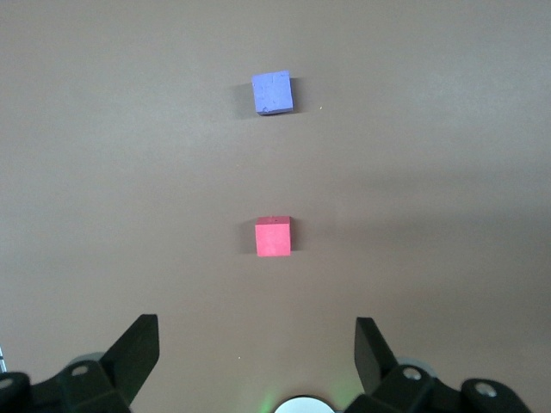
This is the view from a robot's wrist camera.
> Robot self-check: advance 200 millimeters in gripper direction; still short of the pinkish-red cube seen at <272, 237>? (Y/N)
Y
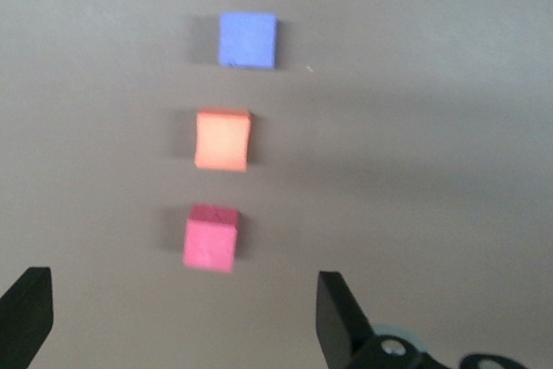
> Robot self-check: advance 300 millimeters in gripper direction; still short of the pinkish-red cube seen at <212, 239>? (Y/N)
Y
